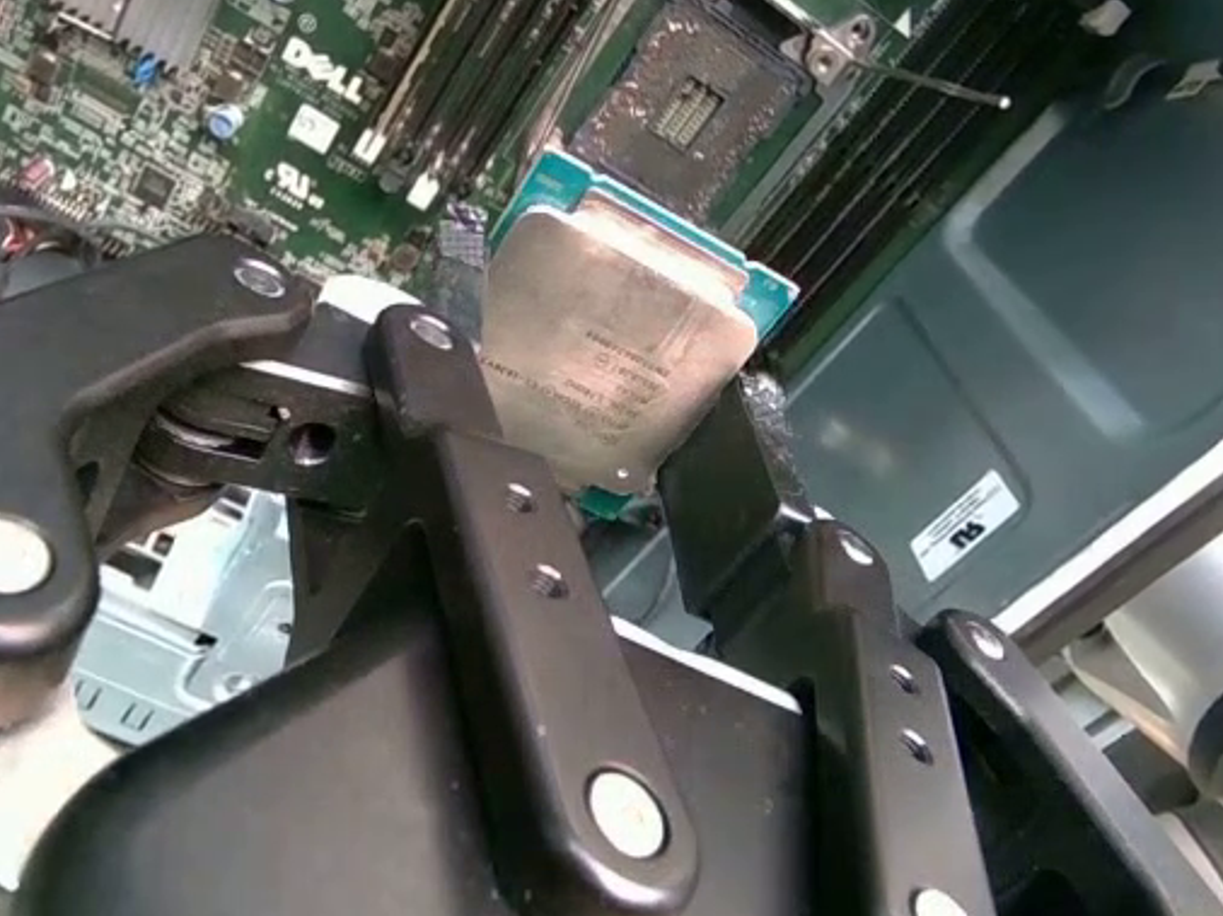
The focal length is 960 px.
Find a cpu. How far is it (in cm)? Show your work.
Location: (624, 329)
Opposite edges: (486, 257), (708, 405)
Apparent span = √((708 - 486)² + (405 - 257)²) = 267 px
Physical span ≈ 4.2 cm
Distance from the camera = focal length × physical span / apparent span = 960 × 4.2 / 267 = 15.1 cm
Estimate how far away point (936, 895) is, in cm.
6.9
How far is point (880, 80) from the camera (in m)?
0.290
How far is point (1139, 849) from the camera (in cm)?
8.8
